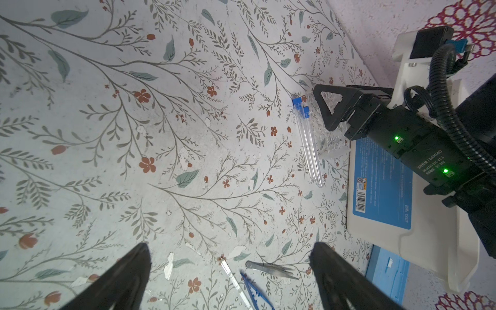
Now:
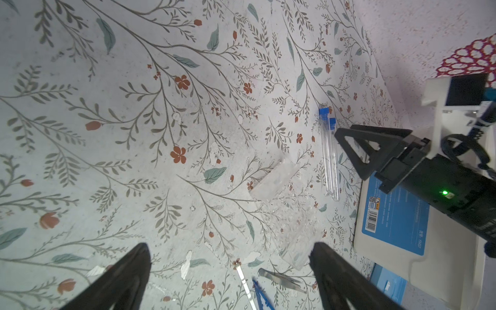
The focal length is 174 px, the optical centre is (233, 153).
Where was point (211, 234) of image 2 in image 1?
[191, 234]
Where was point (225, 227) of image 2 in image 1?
[205, 226]
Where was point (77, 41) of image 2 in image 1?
[32, 75]
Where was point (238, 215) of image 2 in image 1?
[217, 213]
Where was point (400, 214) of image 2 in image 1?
[386, 191]
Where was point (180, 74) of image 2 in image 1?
[139, 89]
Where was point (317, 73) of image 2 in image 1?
[285, 64]
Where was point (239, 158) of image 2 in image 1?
[211, 159]
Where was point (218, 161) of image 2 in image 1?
[190, 165]
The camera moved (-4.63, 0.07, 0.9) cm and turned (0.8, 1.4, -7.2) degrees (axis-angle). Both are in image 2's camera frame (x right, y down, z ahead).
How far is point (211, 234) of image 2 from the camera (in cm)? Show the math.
In image 1: (191, 234)
Lens distortion: small, but non-square pixels can throw off triangulation
Estimated depth ≈ 22.1 cm
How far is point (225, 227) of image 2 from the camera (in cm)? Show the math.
In image 1: (205, 226)
Lens distortion: small
With the camera's turn undone = (205, 226) rotated by (-0.8, -1.4, 7.2) degrees = (191, 225)
Disparity in x = 191 - 225 = -34 px
Pixels from centre = 191 - 233 = -42 px
Depth = (focal length × move right - pixels from centre × move ahead) / disparity = (174 × (-4.63) - (-42) × 0.9) / (-34) = (-805.62 - (-37.8)) / (-34) = -767.82 / (-34) = 22.6 cm
